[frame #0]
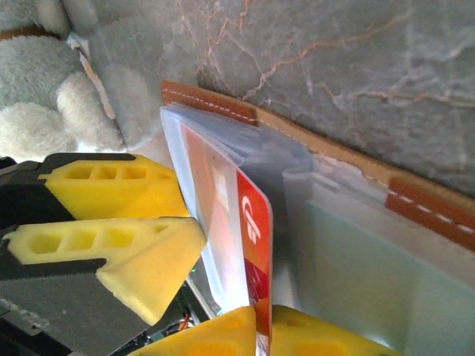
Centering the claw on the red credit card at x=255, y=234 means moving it 3 mm to the left and 32 mm up.
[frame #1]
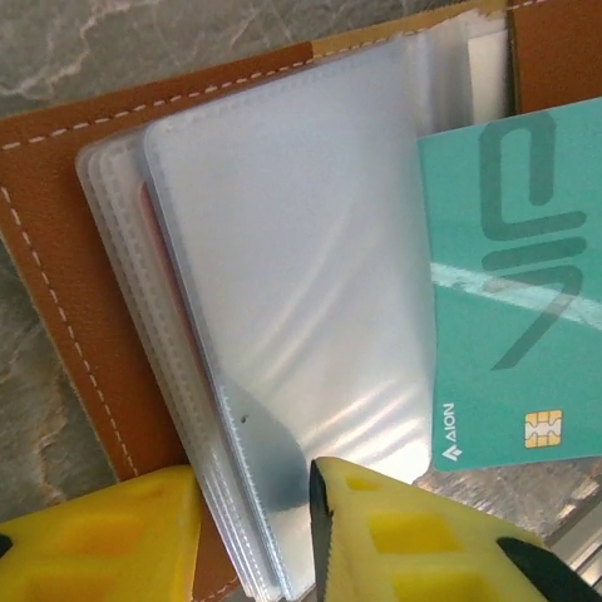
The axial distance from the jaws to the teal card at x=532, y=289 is 25 mm.
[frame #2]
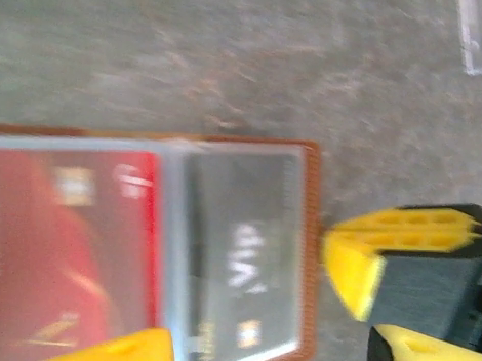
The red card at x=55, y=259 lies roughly 67 mm from the fingertips.
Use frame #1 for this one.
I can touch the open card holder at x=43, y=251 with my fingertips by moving 31 mm to the left, 48 mm up and 3 mm back.
